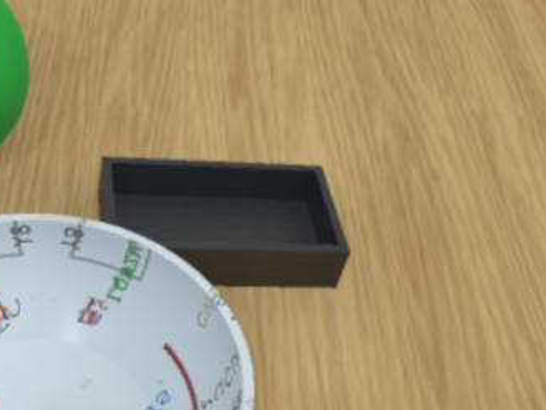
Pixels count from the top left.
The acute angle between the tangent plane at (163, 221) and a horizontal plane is 0 degrees.
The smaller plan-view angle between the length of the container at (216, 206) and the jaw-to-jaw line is 5 degrees.
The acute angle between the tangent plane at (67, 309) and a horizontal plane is 49 degrees.
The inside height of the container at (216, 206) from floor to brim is 1.4 centimeters.
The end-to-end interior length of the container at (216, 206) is 6.8 centimeters.
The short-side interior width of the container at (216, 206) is 3.5 centimeters.
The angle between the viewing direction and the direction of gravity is 50 degrees.
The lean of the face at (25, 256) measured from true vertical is 24 degrees.
